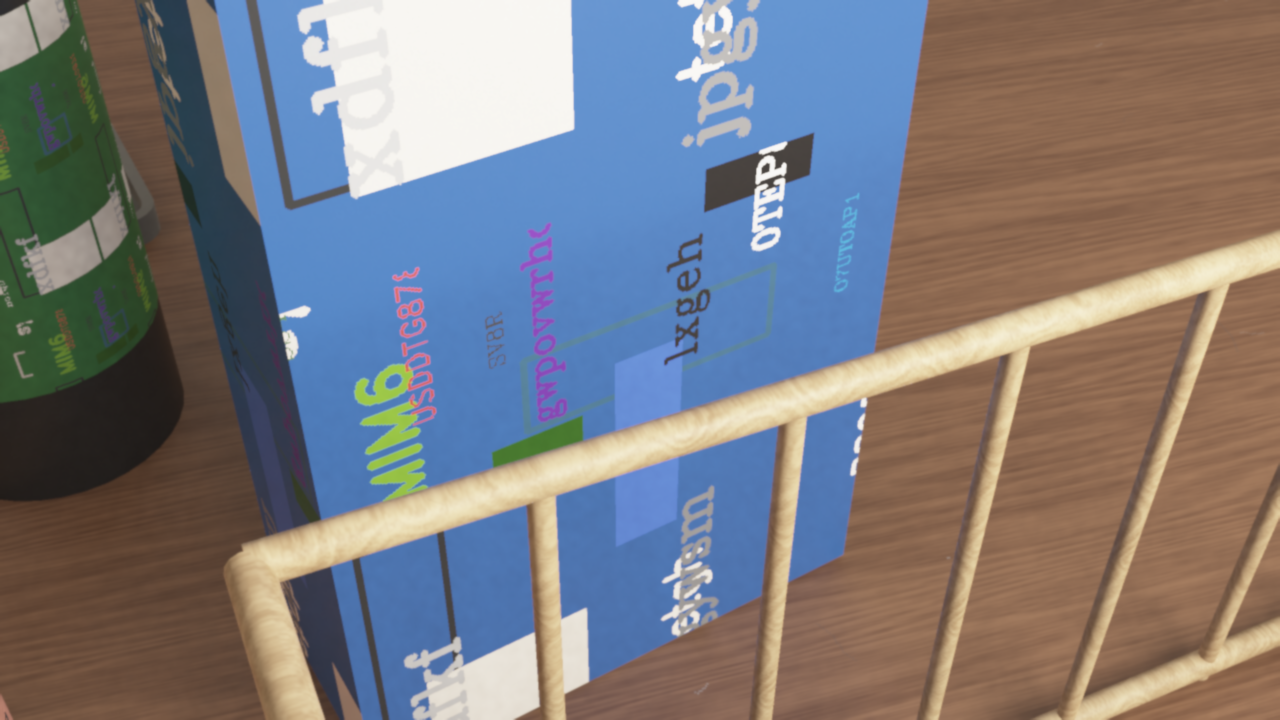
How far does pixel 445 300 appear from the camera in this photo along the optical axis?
0.267 meters

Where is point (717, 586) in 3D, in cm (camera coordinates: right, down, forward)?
(2.1, 6.1, 37.7)

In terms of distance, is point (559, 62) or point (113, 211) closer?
point (559, 62)

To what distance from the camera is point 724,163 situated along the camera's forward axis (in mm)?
287

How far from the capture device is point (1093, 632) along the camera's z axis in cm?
33.0

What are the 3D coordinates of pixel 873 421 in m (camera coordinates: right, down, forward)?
(0.075, 0.020, 0.448)

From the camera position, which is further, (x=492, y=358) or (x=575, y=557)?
(x=575, y=557)

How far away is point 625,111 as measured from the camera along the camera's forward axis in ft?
0.867

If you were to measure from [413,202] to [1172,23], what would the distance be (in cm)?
51.7

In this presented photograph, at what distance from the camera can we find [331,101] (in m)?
0.229

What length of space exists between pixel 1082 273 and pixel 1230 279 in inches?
10.02

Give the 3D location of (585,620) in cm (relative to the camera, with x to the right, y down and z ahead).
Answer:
(-1.4, 6.6, 35.3)

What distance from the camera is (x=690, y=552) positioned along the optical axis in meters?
0.361

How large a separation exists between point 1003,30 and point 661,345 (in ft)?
1.341

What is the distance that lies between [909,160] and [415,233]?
1.150 feet

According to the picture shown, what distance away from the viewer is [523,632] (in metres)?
0.342

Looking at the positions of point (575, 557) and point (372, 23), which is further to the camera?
point (575, 557)

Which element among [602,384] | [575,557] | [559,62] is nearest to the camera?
[559,62]

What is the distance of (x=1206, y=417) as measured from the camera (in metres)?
0.451

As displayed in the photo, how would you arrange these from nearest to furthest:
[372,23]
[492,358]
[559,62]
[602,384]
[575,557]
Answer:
[372,23], [559,62], [492,358], [602,384], [575,557]

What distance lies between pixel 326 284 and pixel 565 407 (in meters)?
0.071

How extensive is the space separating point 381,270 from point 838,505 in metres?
0.177

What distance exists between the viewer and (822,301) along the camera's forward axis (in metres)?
0.331
